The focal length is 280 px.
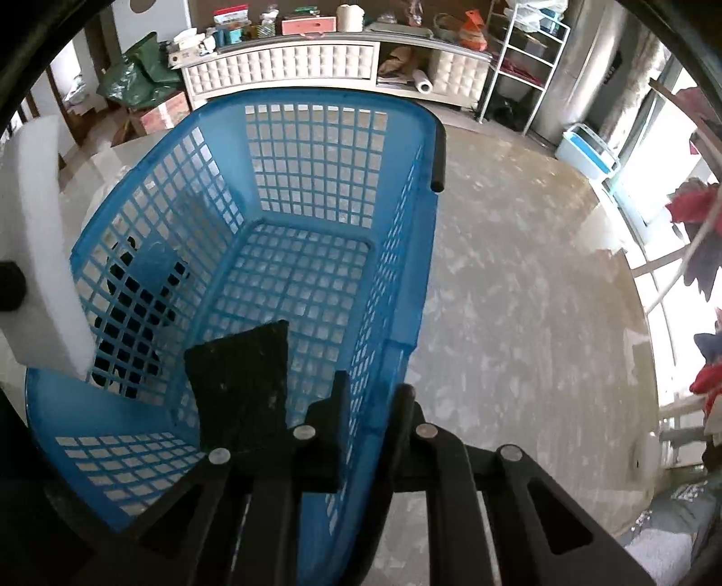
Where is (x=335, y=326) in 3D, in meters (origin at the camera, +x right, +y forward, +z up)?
(-0.021, 0.214, -0.015)

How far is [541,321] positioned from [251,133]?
1.023 ft

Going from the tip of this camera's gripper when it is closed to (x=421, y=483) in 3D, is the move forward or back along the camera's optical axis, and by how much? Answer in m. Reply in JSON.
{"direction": "back", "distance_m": 0.068}

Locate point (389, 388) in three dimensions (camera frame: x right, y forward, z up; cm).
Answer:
(0.8, 8.0, -2.4)

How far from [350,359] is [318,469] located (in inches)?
5.55

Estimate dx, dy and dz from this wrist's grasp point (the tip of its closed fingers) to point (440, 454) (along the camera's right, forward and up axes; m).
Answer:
(0.020, -0.065, -0.003)

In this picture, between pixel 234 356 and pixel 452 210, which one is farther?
pixel 452 210

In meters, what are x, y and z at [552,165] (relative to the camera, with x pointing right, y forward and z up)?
(0.341, 0.360, 0.255)

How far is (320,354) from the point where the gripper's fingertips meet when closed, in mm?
82

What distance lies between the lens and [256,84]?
1.09 meters

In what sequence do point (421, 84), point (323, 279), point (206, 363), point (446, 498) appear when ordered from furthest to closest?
point (421, 84), point (323, 279), point (206, 363), point (446, 498)

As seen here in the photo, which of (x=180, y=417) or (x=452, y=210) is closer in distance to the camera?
(x=180, y=417)

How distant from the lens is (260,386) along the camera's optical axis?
0.607 feet

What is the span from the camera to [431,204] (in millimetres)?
106

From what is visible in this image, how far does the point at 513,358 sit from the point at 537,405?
0.05 meters

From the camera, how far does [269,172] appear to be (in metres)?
0.21

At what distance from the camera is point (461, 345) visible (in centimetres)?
21.8

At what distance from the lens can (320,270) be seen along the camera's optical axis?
0.23 meters

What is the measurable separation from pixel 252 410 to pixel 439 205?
10.63 inches

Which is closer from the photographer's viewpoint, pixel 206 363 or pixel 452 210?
pixel 206 363

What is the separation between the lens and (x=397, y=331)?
0.278 feet

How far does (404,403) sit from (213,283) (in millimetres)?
205

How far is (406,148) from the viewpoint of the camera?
0.16m

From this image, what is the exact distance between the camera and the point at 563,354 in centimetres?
21.9

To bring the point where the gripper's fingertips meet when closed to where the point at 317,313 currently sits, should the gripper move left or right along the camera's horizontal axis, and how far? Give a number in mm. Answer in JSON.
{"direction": "left", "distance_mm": 36}

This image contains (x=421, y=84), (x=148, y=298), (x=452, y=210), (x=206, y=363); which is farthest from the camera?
(x=421, y=84)

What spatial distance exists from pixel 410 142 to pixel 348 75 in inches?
57.44
